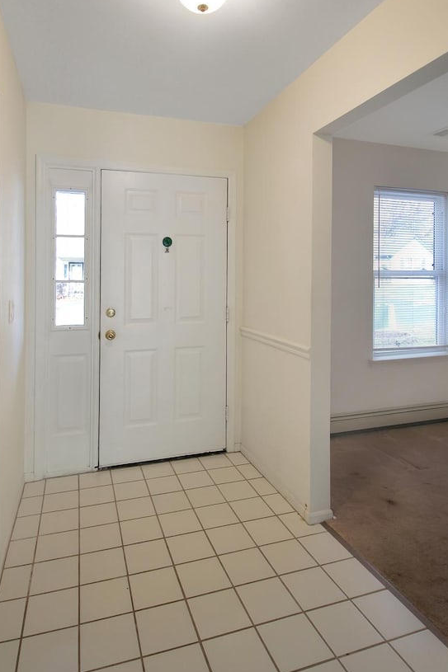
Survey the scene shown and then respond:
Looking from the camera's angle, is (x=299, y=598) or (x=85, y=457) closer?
(x=299, y=598)

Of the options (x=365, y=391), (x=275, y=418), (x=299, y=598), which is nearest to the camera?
(x=299, y=598)

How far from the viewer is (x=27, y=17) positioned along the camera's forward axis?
1.92 metres

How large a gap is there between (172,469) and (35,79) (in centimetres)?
255

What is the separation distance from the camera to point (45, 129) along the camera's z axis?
9.31 ft

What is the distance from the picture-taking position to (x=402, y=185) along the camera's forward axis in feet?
13.0

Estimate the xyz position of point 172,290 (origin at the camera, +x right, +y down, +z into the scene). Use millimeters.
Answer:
(-372, -325, 3198)

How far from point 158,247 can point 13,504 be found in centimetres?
182

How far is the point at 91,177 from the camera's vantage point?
9.68ft

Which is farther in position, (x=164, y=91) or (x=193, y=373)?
(x=193, y=373)

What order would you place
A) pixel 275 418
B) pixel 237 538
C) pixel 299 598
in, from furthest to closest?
pixel 275 418 → pixel 237 538 → pixel 299 598

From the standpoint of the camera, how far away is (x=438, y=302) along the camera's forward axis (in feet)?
14.1

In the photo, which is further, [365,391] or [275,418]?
[365,391]

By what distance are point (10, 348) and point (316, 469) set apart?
1.75 m

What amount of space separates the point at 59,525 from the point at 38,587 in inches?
19.6

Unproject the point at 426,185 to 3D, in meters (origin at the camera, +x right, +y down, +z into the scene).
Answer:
(1.82, -1.35, 4.05)

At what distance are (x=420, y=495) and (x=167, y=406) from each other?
1.75 meters

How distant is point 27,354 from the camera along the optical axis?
2.86 meters

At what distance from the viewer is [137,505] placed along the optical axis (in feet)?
8.57

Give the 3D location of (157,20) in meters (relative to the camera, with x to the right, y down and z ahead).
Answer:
(-0.29, -1.38, 1.95)

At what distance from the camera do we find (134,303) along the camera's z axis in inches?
122

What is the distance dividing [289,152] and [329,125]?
0.41 m

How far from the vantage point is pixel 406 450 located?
11.7 ft
